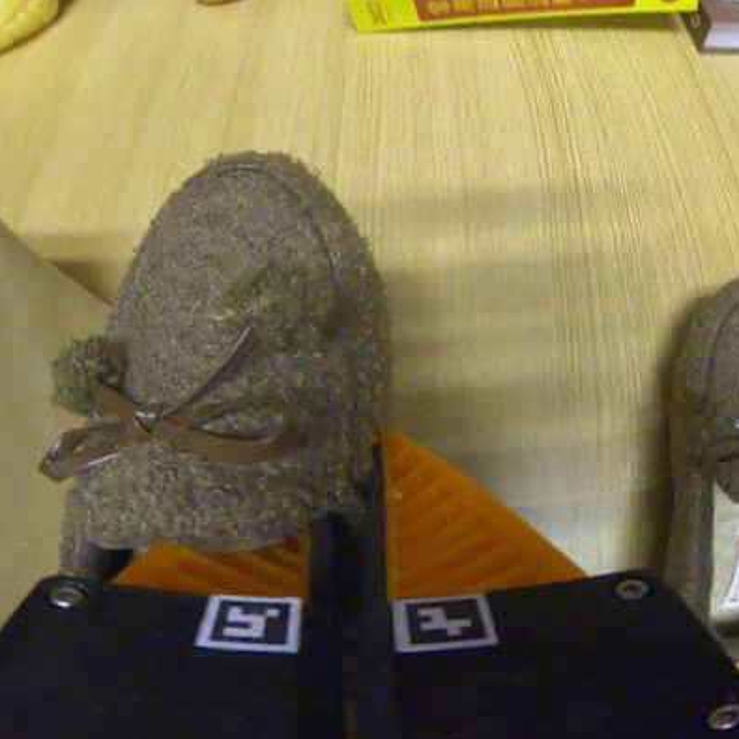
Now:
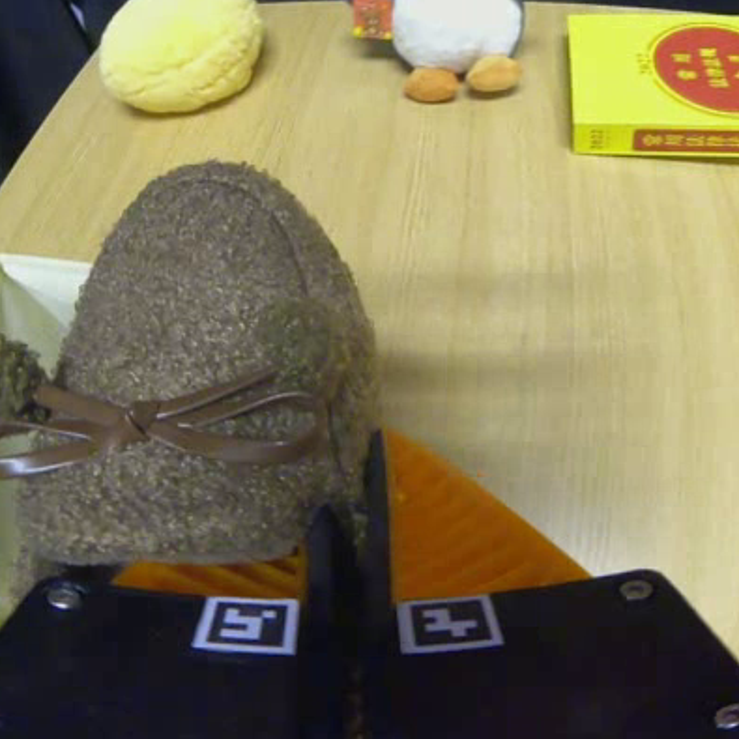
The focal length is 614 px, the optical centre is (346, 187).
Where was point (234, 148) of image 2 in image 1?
[39, 77]
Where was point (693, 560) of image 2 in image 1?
hidden
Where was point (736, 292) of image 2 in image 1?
[540, 167]
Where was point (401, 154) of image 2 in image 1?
[181, 57]
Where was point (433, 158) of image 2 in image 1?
[211, 56]
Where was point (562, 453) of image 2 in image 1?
hidden
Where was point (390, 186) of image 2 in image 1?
[163, 91]
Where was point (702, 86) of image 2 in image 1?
out of view
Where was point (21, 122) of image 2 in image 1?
out of view
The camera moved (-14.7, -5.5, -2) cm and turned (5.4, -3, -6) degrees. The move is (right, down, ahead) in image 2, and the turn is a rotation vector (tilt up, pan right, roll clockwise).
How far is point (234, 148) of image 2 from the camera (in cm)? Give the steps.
Same point in image 1: (39, 77)
Lens distortion: too large to triangulate
Estimated depth ≈ 55.4 cm
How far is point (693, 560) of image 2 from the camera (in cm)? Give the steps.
Same point in image 1: hidden, so can't triangulate
Estimated depth ≈ 25.6 cm
